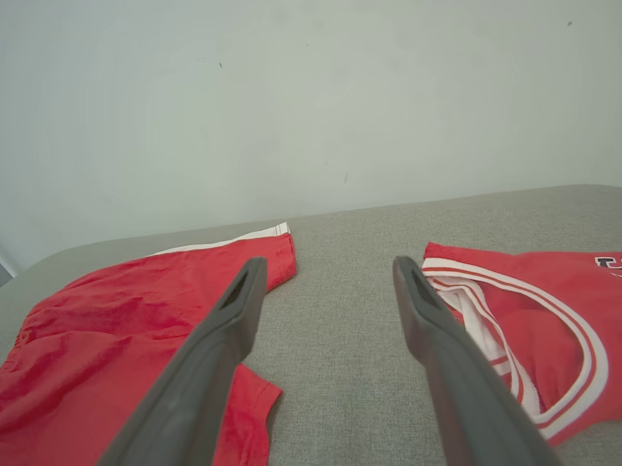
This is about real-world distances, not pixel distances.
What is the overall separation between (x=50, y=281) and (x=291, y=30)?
21.45 inches

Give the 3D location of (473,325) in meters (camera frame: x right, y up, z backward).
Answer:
(0.116, -0.067, -0.217)

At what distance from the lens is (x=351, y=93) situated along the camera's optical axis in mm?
537

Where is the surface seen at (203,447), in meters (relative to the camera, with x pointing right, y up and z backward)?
(-0.021, -0.042, -0.063)

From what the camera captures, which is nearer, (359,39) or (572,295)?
(572,295)

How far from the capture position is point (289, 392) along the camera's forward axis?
23.7 centimetres

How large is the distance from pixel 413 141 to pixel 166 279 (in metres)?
0.45

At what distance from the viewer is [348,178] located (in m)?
0.61

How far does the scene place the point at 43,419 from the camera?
269mm

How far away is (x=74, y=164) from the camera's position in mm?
744

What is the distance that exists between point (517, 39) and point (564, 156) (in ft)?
0.70

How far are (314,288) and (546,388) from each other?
8.17 inches

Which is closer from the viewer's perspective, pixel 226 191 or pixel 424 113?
pixel 424 113

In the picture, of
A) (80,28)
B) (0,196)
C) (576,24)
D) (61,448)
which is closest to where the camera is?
(61,448)

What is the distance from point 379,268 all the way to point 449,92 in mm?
358

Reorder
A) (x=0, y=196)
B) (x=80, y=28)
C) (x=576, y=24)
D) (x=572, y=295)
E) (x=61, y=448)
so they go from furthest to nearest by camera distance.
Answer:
(x=0, y=196) > (x=80, y=28) > (x=576, y=24) > (x=61, y=448) > (x=572, y=295)

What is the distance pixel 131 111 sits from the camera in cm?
64.8

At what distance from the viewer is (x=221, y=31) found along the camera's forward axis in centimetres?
53.5

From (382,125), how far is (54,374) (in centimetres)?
54.3

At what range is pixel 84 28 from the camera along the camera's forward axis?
57.9cm

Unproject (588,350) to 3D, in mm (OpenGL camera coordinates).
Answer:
(162, -69, -167)

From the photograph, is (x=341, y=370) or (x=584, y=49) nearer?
(x=341, y=370)

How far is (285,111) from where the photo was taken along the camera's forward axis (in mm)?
579
